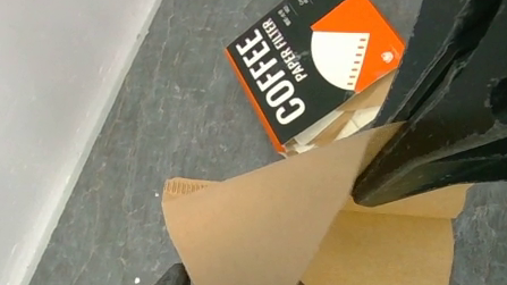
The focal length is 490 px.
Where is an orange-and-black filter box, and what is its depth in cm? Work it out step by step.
Position in the image: (321, 45)
Endpoints: (249, 99), (374, 7)
Size in pixels = sqrt((374 - 249)**2 + (99 - 7)**2) = 155 px
Actual size ~ 13.4 cm
Distance = focal length * actual size / size in pixels = 490 * 13.4 / 155 = 42.4 cm
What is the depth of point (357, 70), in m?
0.417
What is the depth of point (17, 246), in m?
0.618
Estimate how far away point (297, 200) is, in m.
0.132
